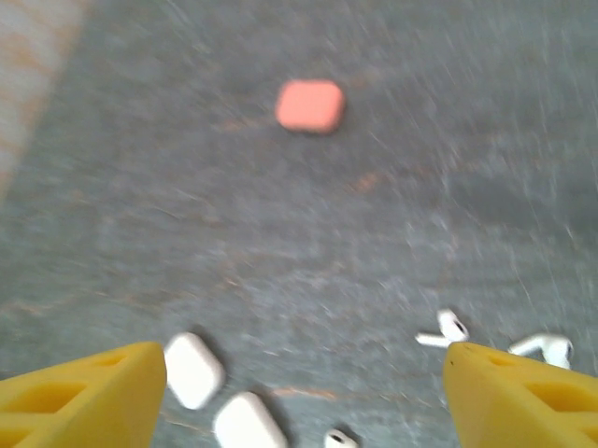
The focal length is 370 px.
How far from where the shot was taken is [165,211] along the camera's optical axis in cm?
38.9

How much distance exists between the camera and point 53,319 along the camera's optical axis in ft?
1.37

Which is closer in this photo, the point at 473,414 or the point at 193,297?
the point at 473,414

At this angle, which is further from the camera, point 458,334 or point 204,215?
point 204,215

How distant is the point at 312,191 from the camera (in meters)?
0.32

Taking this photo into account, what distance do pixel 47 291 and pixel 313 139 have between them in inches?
14.59

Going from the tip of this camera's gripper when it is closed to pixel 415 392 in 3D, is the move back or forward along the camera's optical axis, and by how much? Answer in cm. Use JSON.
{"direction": "forward", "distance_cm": 15.3}

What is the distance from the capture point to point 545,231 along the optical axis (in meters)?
0.24

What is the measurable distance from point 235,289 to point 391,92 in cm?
22.0

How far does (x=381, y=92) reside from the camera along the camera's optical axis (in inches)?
12.57

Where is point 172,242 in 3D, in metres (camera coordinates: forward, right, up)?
(0.374, -0.134, -0.022)

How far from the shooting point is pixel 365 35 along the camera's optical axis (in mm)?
342

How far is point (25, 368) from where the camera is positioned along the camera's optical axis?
0.42 m

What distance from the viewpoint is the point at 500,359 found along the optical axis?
80 mm

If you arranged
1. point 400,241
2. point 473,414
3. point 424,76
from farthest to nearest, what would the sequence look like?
point 424,76
point 400,241
point 473,414

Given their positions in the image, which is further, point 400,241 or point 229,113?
point 229,113

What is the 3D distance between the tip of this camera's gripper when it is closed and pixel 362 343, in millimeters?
189

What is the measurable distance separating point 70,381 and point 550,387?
0.306 feet

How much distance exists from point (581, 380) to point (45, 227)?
22.17 inches

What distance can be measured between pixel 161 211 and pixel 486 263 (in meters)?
0.32

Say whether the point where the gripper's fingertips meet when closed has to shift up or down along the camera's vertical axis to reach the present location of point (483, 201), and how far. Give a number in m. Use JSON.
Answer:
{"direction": "up", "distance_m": 0.049}

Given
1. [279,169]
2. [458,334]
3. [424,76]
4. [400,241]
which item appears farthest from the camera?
[279,169]

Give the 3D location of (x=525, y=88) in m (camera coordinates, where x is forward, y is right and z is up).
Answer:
(0.270, 0.166, 0.099)

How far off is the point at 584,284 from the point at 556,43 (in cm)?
17.8

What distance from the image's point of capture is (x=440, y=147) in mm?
285

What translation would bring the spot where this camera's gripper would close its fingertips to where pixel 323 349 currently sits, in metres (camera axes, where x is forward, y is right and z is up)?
(0.186, 0.016, -0.064)

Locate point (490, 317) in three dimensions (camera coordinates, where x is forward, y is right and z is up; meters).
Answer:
(0.240, 0.124, -0.064)
